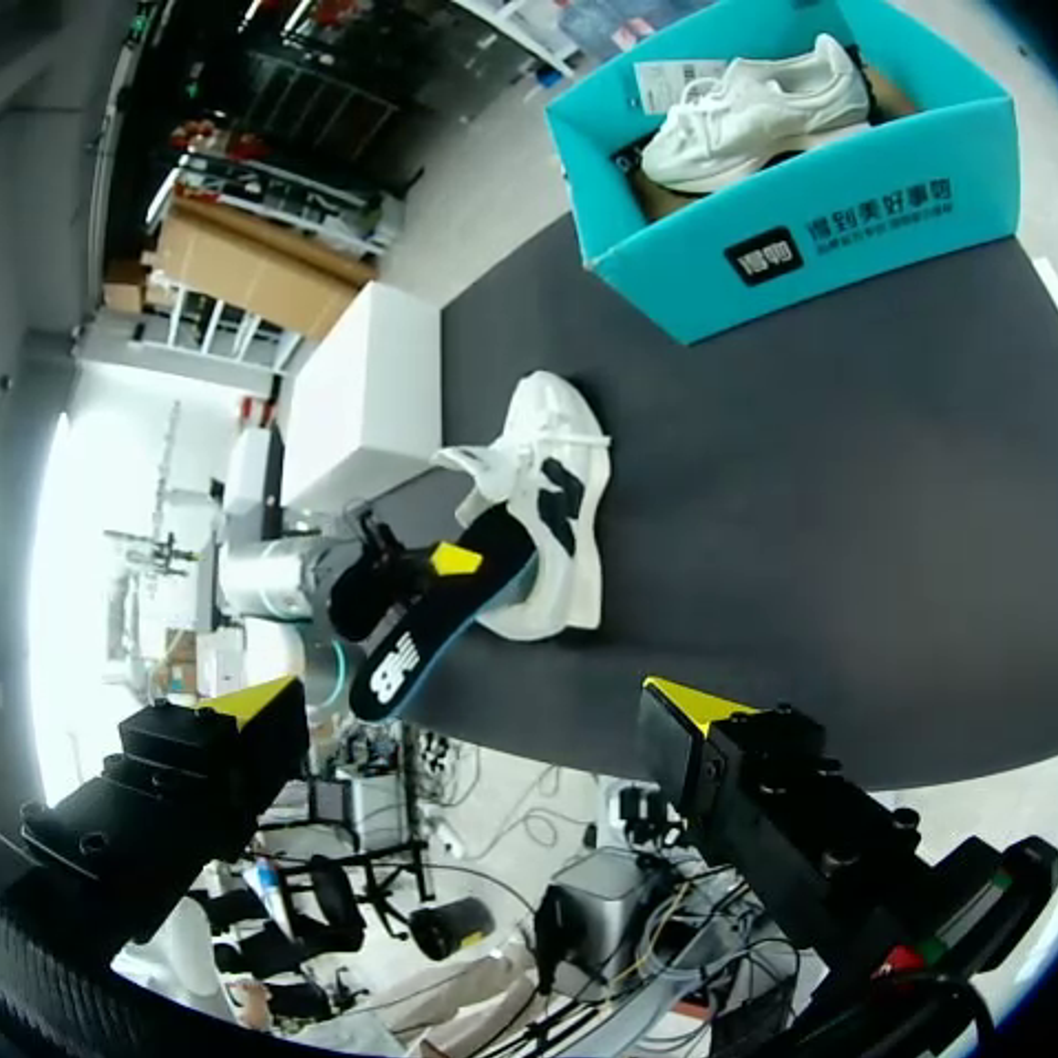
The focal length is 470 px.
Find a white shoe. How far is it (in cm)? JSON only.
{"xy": [548, 462], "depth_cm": 44.9}
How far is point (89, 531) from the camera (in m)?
3.421
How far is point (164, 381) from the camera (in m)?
4.161
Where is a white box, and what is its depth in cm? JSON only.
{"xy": [367, 398], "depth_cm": 63.9}
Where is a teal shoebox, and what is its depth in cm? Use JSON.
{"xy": [774, 226], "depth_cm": 23.1}
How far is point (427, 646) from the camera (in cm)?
35.2
